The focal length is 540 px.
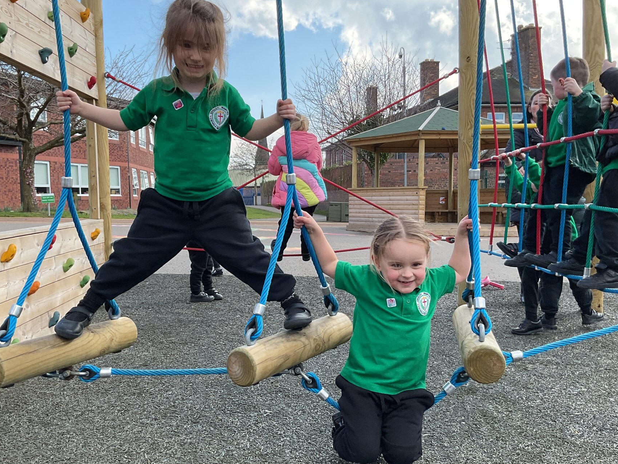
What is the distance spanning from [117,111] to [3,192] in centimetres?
2139

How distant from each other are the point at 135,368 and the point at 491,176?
2105cm

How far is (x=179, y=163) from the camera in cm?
224

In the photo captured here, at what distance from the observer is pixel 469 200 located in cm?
190

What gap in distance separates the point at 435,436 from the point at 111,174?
26922mm

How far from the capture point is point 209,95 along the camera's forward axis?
7.45 feet

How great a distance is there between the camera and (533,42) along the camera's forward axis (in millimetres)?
27205

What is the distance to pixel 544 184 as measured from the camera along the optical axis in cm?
392

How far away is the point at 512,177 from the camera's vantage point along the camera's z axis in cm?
443

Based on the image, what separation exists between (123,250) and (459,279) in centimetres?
134

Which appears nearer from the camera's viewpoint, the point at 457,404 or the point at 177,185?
the point at 177,185

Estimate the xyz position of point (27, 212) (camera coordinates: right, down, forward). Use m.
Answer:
(-9.96, -0.70, 18.83)

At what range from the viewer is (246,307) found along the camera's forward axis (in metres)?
4.80

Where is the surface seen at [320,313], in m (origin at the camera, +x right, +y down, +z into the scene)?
(0.10, 0.70, 4.65)

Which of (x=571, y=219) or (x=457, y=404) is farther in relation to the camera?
(x=571, y=219)

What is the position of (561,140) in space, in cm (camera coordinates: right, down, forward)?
(153, -55, 336)

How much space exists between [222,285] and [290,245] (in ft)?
13.4

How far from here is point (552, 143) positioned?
3424mm

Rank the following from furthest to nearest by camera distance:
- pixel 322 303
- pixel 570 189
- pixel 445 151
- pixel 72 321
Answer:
1. pixel 445 151
2. pixel 322 303
3. pixel 570 189
4. pixel 72 321

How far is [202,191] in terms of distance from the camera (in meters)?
2.26

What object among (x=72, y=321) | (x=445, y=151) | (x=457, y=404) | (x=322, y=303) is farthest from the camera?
(x=445, y=151)

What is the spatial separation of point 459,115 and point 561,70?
848 mm

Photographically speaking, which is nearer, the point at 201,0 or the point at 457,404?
the point at 201,0
